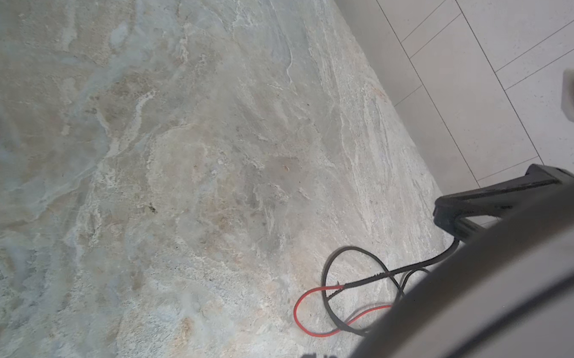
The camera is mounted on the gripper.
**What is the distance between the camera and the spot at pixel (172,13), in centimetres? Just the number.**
41.1

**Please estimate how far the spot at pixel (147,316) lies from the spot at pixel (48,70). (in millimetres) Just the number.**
243

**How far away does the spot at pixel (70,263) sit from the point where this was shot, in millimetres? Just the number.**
263

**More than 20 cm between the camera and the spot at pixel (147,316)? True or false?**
true

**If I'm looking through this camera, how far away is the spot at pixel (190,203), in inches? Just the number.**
13.0

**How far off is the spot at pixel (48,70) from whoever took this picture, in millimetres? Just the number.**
313

